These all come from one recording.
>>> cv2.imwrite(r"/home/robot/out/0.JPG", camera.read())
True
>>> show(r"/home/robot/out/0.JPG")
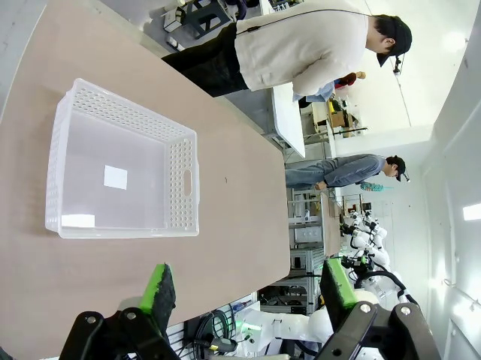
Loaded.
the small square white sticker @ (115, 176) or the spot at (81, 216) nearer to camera spot at (81, 216)
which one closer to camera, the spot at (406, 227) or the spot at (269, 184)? spot at (269, 184)
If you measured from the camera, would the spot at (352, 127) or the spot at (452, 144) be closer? spot at (452, 144)
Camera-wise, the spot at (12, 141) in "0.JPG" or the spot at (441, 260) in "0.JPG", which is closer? spot at (12, 141) in "0.JPG"
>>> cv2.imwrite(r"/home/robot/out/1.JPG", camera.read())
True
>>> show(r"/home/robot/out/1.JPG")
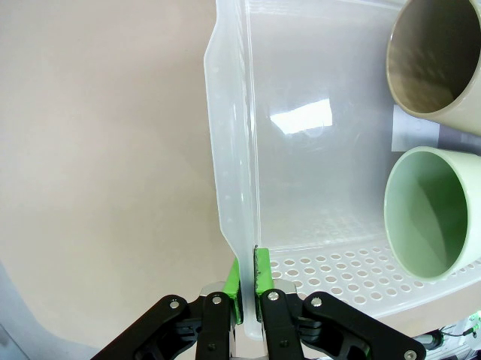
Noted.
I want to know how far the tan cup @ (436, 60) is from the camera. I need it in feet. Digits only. 0.5
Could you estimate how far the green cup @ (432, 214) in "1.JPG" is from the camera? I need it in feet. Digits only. 0.5
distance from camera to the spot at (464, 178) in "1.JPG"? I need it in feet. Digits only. 0.4
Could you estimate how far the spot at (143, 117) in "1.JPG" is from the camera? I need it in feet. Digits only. 0.7
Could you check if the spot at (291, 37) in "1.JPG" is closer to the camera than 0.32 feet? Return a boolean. false
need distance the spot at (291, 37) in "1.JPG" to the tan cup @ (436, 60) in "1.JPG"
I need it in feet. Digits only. 0.3
